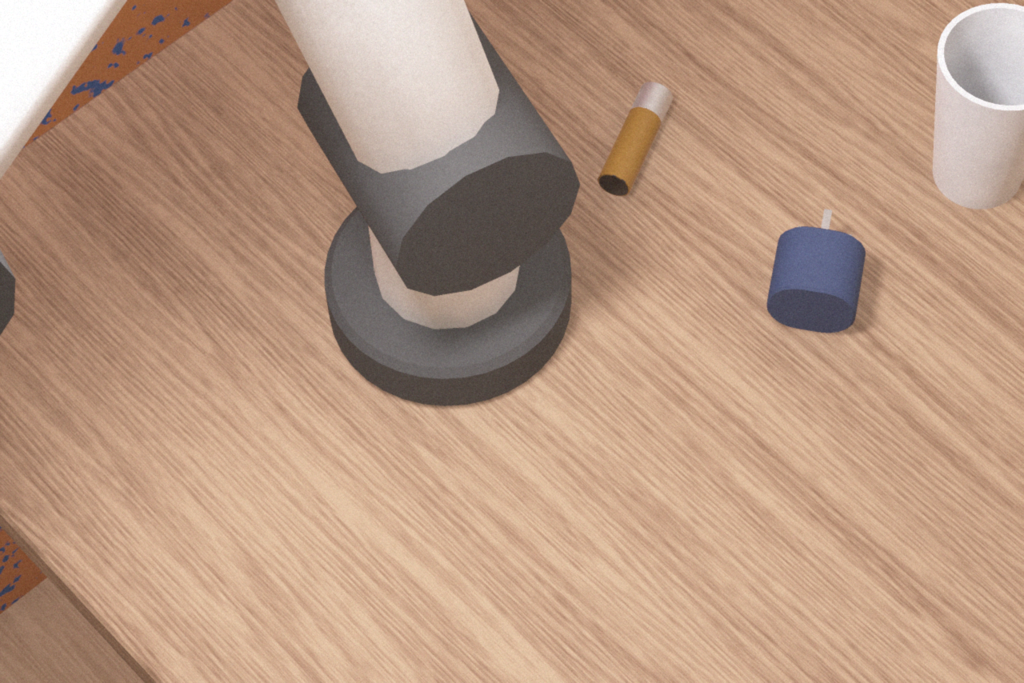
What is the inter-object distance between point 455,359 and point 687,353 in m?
0.12

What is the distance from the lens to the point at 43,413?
122.4 centimetres

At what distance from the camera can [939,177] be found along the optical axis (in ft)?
4.17

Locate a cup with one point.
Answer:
(974, 125)

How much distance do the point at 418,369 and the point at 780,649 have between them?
221mm

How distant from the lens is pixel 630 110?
4.257 feet

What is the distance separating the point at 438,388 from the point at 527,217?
122mm

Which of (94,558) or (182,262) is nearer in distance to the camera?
(94,558)

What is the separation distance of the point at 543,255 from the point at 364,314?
0.313 feet

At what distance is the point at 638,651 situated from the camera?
115.0 centimetres

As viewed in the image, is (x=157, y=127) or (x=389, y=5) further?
(x=157, y=127)

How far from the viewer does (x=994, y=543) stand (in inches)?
46.25

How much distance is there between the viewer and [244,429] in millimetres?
1217

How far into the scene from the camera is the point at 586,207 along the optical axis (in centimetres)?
128.1

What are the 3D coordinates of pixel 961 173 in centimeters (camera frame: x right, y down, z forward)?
(23.0, -8.6, 125.0)

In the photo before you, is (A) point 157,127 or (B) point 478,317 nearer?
(B) point 478,317

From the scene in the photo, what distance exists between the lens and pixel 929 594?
3.811 ft

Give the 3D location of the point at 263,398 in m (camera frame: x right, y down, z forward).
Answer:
(-0.125, 0.029, 1.225)
